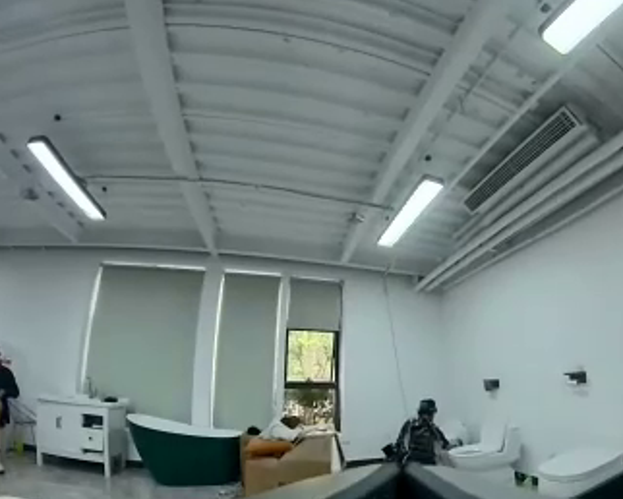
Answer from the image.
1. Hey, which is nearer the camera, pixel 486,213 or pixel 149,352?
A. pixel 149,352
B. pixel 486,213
B
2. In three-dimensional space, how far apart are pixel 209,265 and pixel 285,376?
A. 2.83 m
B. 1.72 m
B
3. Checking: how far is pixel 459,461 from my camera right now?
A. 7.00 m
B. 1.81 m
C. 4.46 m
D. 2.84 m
B
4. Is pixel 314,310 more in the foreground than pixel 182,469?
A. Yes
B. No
B
